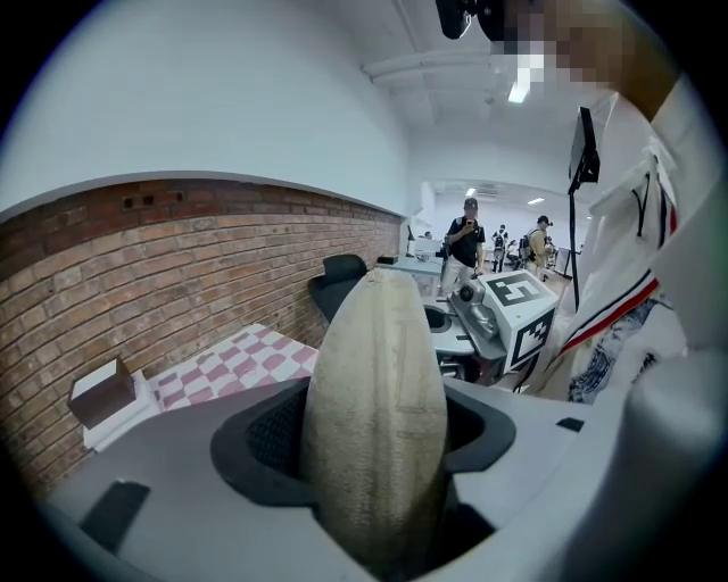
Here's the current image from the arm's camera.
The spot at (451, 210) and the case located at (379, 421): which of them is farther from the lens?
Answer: My answer is the spot at (451, 210).
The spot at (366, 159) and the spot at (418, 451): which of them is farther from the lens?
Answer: My answer is the spot at (366, 159).
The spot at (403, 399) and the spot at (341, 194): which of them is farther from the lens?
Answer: My answer is the spot at (341, 194).
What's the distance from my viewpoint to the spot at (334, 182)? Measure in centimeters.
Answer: It's roughly 98.4 cm from the lens.
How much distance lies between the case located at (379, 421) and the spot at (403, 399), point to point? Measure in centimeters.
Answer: Somewhere around 1.5 cm.
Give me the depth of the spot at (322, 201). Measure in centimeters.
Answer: Looks like 109.5 cm.
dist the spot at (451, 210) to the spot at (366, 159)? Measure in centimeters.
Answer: Estimated: 332.5 cm.
